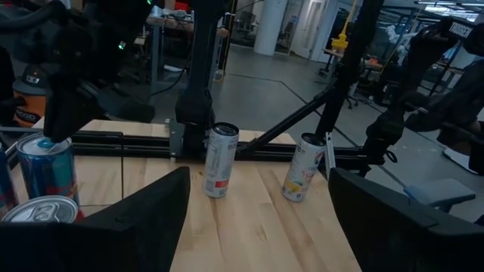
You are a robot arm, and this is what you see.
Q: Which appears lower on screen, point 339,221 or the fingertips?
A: In the 2D image, point 339,221 appears lower than the fingertips.
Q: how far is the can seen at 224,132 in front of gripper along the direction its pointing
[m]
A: 0.345 m.
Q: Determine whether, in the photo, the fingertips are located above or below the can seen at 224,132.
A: In the photo, the fingertips are below the can seen at 224,132.
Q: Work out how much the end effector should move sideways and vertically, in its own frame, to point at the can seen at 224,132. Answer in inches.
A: Move the gripper 1.9 in left and 3.7 in down.
